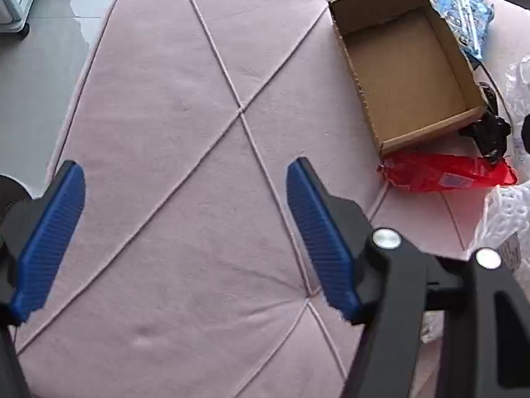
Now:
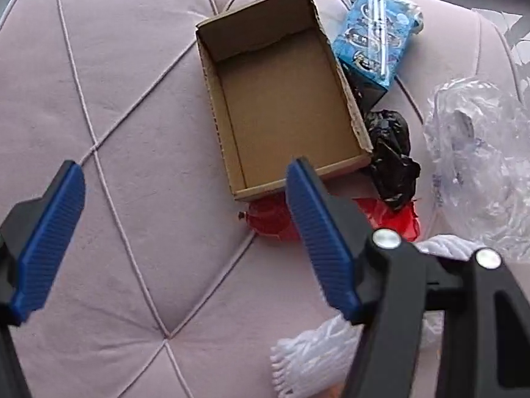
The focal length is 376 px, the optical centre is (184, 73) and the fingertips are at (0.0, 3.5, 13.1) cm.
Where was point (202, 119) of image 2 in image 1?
[337, 84]
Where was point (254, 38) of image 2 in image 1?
[377, 14]
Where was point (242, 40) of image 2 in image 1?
[368, 15]
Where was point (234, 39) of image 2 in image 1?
[362, 14]
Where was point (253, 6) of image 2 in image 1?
out of view
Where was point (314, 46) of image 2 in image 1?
[424, 24]
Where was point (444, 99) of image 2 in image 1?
[522, 70]
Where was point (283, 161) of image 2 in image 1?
[414, 116]
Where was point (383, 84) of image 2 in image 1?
[477, 57]
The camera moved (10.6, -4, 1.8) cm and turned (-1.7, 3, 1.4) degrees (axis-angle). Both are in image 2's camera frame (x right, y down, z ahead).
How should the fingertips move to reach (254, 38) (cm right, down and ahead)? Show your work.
Same point in image 1: (377, 14)
Lens distortion: too large to triangulate
Estimated depth ≈ 31.7 cm
Right of the camera = (x - centre x) · depth / focal length = (254 - 184) · 31.7 / 376 = 5.9 cm
Down from the camera = (y - centre y) · depth / focal length = (38 - 73) · 31.7 / 376 = -3.0 cm
Offset = (right, down, depth) - fingertips = (5.9, -3.0, 31.7) - (0.0, 3.5, 13.1) = (5.9, -6.5, 18.6) cm
Between the fingers? no
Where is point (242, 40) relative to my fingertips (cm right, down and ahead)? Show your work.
Same point in image 1: (368, 15)
Lens distortion: too large to triangulate
Estimated depth ≈ 31.9 cm
Right of the camera = (x - centre x) · depth / focal length = (242 - 184) · 31.9 / 376 = 4.9 cm
Down from the camera = (y - centre y) · depth / focal length = (40 - 73) · 31.9 / 376 = -2.8 cm
Offset = (right, down, depth) - fingertips = (4.9, -2.8, 31.9) - (0.0, 3.5, 13.1) = (4.9, -6.3, 18.8) cm
Between the fingers? no
